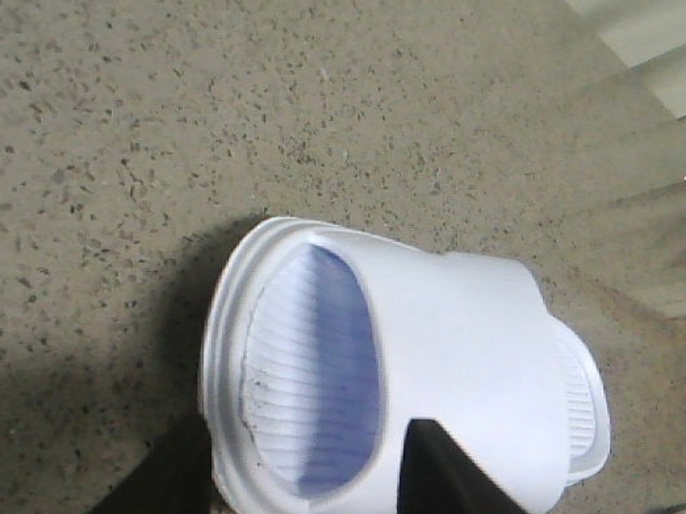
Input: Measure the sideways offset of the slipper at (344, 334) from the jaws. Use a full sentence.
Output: The arm's lateral step to align the jaws with the slipper at (344, 334) is 12 mm to the right.
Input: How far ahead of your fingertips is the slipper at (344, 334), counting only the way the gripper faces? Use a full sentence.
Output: For the fingertips to be even with the slipper at (344, 334), the arm must advance 85 mm.
